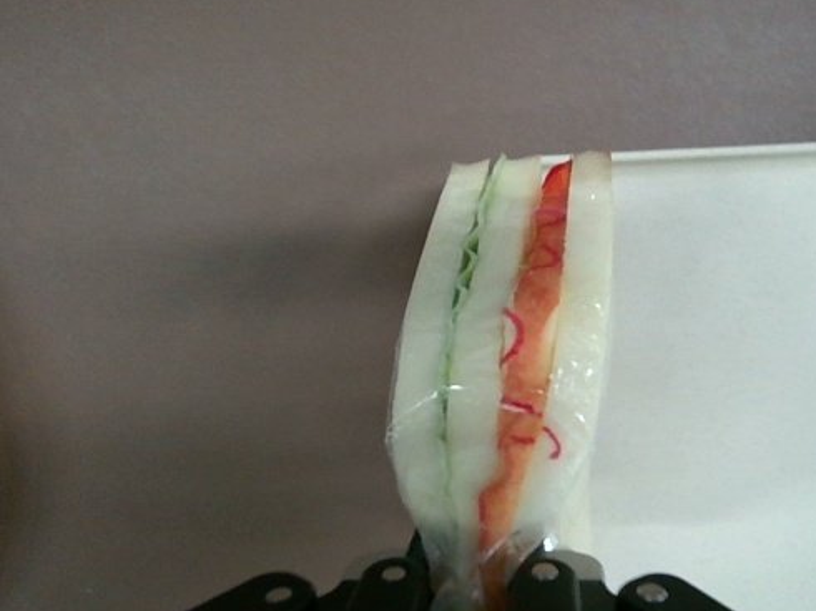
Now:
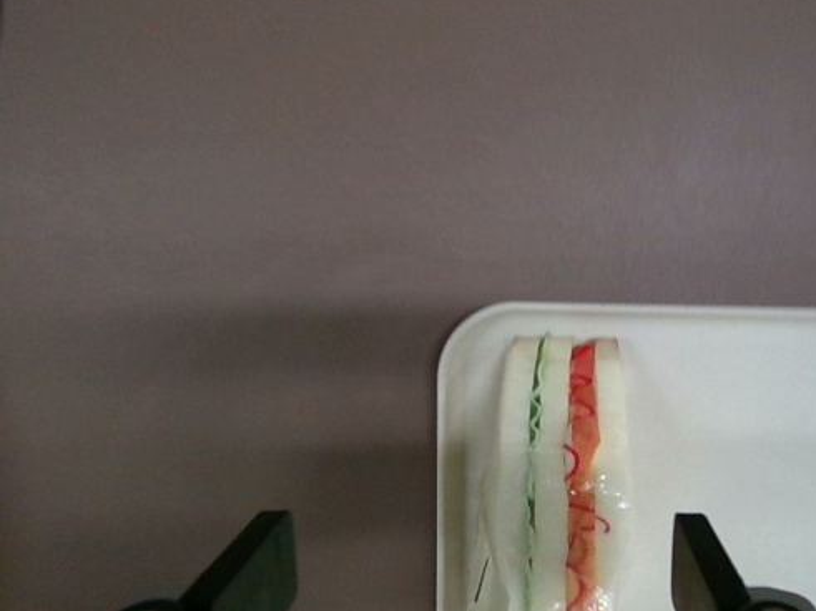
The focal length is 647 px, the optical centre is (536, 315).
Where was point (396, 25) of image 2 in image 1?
out of view
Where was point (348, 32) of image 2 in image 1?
out of view
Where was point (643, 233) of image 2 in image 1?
[691, 69]
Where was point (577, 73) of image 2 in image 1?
out of view
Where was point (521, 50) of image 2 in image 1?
out of view
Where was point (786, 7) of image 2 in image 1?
out of view
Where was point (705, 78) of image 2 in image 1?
out of view
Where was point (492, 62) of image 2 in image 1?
out of view
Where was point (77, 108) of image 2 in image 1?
out of view
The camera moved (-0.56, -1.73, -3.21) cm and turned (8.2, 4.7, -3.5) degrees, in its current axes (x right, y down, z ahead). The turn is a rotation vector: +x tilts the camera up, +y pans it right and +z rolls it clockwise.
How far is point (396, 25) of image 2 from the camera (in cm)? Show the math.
Same point in image 1: out of view, so can't triangulate
Estimated depth ≈ 27.8 cm
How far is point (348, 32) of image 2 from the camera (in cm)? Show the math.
Same point in image 1: out of view, so can't triangulate
Estimated depth ≈ 27.7 cm
